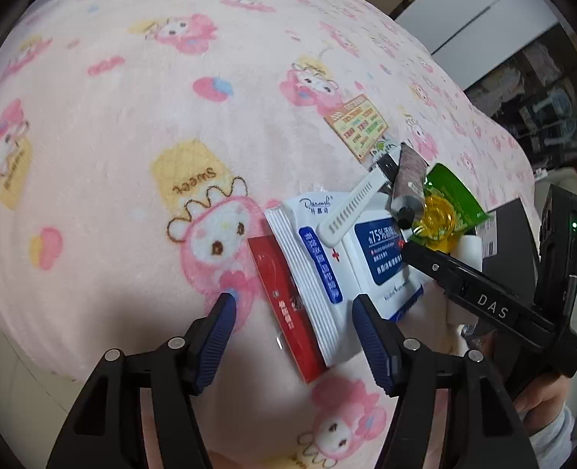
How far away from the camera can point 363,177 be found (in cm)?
19.1

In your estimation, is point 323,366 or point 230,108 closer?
point 323,366

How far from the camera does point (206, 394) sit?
87mm

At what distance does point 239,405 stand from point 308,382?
4.2 cm

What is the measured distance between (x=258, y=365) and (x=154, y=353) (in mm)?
58

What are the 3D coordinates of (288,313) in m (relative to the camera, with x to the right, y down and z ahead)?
(0.000, 0.041, 0.118)

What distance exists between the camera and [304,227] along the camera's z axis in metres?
0.13

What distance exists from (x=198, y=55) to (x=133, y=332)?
20.2 cm

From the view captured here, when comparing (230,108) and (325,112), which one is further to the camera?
(325,112)

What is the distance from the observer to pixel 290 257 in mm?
118

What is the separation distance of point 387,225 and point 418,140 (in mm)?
200

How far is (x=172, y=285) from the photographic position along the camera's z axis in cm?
9.4

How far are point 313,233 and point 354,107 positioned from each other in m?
0.17

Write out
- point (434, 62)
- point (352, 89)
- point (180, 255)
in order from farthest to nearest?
point (434, 62) > point (352, 89) > point (180, 255)

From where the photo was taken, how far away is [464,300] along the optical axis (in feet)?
0.35

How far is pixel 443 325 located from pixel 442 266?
108 mm

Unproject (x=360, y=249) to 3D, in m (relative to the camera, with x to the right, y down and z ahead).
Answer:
(0.045, 0.009, 0.141)

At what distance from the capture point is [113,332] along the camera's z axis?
2.93 inches

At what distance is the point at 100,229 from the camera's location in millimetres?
83

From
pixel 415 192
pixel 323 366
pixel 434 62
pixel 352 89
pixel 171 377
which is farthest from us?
pixel 434 62

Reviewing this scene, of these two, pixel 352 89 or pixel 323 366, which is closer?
pixel 323 366

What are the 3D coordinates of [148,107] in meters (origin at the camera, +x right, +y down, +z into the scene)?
(-0.087, -0.078, 0.109)

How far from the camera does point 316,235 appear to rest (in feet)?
0.42
